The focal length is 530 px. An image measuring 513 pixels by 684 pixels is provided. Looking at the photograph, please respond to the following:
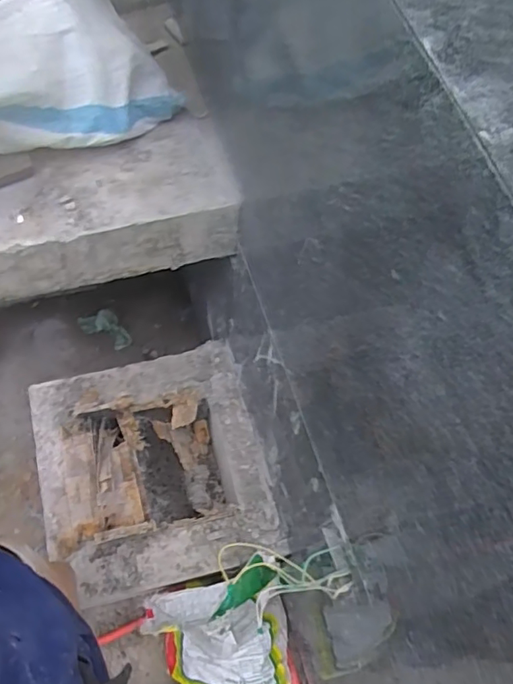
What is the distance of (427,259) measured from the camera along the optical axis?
1.474 ft

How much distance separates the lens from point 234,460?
1.11 metres

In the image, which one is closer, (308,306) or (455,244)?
(455,244)

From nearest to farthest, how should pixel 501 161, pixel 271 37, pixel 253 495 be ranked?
pixel 501 161
pixel 271 37
pixel 253 495

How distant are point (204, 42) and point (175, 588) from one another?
3.302ft

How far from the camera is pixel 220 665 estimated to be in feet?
3.46

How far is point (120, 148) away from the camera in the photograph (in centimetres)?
88.5

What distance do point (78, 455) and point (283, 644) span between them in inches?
24.53

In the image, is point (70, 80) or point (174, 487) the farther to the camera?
point (174, 487)

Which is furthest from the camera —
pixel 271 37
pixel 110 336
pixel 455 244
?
pixel 110 336

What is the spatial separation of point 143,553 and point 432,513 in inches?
26.16

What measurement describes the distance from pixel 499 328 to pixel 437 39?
0.659ft

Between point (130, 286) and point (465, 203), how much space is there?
1.22 meters

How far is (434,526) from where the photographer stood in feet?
1.67

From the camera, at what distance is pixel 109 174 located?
0.86 metres

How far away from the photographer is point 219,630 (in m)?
1.01

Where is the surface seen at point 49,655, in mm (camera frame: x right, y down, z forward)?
(-163, 247, 366)

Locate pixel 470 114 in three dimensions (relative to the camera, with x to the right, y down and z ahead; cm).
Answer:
(13.0, -13.9, 38.4)

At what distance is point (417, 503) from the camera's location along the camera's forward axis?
531 mm

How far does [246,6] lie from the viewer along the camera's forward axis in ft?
3.04

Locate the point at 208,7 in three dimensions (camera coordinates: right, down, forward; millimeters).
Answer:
(-92, -539, 954)

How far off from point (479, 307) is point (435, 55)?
170 mm

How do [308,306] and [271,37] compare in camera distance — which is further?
[271,37]
